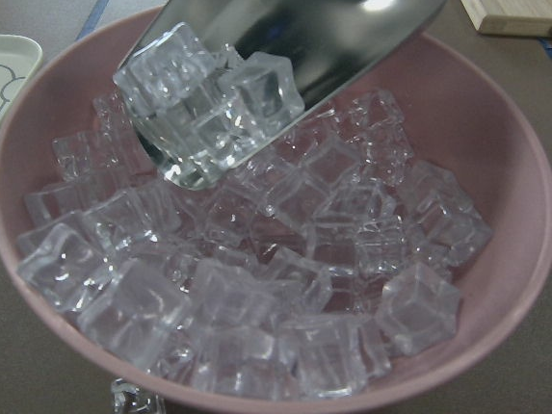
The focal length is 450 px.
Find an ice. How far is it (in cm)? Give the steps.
Pixel: (418, 308)
Edge pixels: (397, 275), (441, 341)
Size in pixels = √((441 - 397)² + (341 - 275)²) = 79 px
Actual size ≈ 2.8 cm
Distance from the camera = focal length · actual size / size in pixels = 450 · 2.8 / 79 = 15.9 cm
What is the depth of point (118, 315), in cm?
12.8
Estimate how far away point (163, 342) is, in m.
0.130
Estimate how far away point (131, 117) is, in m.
0.193
